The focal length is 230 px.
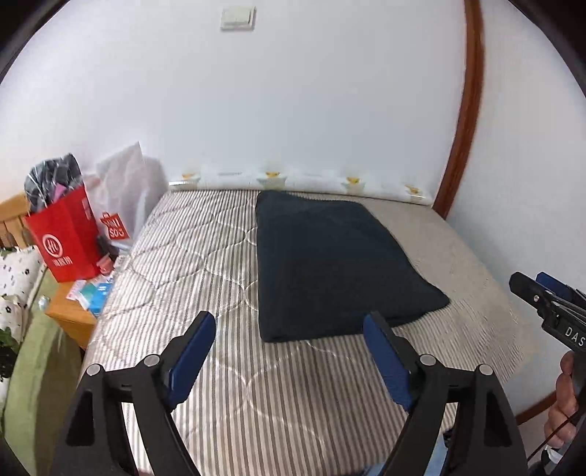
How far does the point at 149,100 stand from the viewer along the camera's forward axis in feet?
1.399

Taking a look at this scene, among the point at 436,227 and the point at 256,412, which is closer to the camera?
the point at 256,412

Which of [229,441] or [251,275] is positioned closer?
[229,441]

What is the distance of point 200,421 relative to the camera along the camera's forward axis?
18.4 centimetres

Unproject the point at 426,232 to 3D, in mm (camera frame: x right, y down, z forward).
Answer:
(386, -59, 557)

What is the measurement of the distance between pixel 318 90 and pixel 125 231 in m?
0.670

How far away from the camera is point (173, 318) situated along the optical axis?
0.285m

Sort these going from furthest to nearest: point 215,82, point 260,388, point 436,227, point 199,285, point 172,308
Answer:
1. point 436,227
2. point 215,82
3. point 199,285
4. point 172,308
5. point 260,388

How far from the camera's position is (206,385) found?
0.721 ft

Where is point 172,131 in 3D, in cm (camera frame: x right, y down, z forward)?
(-33.5, -34.5, 50.3)

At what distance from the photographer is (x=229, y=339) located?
0.893 feet

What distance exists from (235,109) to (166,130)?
20.6cm

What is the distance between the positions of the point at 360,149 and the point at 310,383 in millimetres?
642

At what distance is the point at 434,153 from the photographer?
2.113 ft

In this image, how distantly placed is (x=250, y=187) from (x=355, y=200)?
12.03 inches

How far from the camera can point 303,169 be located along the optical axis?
0.637 meters

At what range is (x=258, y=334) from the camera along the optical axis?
28.4 cm

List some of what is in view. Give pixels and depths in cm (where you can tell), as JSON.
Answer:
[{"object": "wooden side table", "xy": [70, 311]}, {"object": "red shopping bag", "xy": [68, 242]}, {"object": "dark navy garment", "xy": [330, 264]}, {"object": "striped mattress", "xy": [190, 264], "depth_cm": 37.2}]
